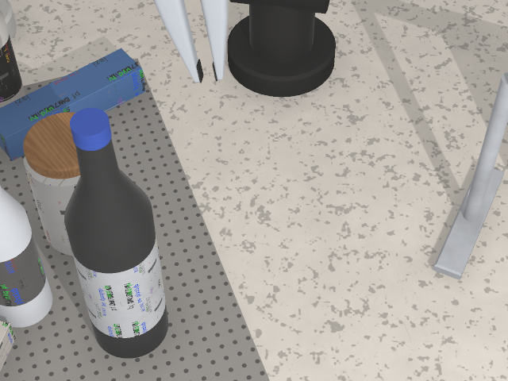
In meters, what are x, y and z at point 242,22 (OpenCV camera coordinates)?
(-0.015, -0.217, 1.190)

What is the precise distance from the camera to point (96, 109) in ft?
2.351

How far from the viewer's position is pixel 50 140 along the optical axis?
35.82 inches

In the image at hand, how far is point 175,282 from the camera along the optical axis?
0.975m

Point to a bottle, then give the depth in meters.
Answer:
(114, 245), 0.773 meters

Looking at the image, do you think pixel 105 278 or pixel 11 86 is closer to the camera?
pixel 105 278

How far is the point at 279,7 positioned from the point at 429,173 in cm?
26.1

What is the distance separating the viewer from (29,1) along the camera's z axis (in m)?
1.274

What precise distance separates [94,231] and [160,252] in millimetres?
237

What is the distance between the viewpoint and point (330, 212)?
1.036 meters

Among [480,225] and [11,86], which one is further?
[11,86]

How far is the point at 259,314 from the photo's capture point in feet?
3.121

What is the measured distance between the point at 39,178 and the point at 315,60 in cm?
40.4

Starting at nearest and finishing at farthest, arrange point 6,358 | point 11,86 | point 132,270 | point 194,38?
point 132,270, point 6,358, point 11,86, point 194,38

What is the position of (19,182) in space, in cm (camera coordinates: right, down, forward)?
(-27.1, -0.9, 106.3)

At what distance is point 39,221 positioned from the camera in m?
1.027

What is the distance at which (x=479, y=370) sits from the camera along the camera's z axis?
2.984ft

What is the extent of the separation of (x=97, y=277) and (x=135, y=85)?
387mm
